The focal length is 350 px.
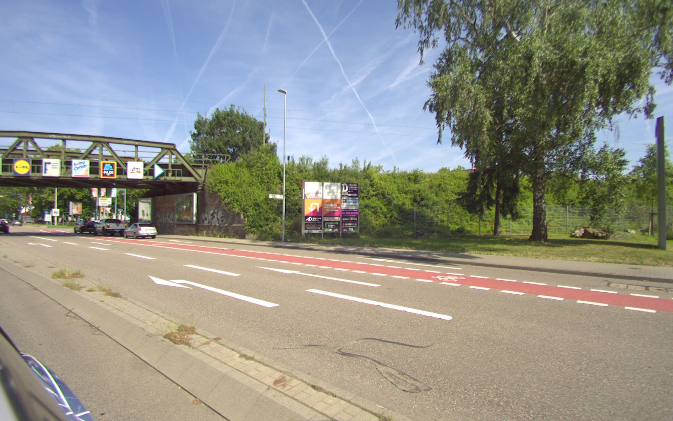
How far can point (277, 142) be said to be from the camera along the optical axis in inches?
1990

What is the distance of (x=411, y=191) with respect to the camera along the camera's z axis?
3308 cm

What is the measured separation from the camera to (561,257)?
13.8 m

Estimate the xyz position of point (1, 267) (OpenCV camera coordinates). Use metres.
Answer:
(-9.63, 1.64, 10.21)

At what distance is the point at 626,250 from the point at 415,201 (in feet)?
60.4

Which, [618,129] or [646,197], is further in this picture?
[646,197]

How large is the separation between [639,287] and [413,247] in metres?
10.2

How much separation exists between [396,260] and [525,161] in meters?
9.17

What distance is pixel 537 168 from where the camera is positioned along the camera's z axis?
704 inches

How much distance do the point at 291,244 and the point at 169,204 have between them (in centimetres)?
2034

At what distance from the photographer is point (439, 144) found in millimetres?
15152

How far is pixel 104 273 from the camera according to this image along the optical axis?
367 inches

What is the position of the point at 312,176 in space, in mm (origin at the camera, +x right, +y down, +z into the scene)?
(-1747, -2978, 33339)

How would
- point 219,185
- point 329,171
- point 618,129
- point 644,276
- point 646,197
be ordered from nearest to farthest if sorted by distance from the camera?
1. point 644,276
2. point 618,129
3. point 646,197
4. point 219,185
5. point 329,171

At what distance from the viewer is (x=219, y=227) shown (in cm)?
2971

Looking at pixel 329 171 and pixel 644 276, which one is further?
pixel 329 171

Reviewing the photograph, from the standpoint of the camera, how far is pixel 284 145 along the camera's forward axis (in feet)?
79.0

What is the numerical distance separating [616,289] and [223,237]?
85.5 feet

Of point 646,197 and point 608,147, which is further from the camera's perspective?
point 646,197

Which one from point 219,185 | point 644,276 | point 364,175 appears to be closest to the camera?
point 644,276

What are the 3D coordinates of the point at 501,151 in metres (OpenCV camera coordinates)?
(9.29, -3.07, 19.05)

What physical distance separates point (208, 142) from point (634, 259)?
154ft

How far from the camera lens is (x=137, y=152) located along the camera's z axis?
3242cm
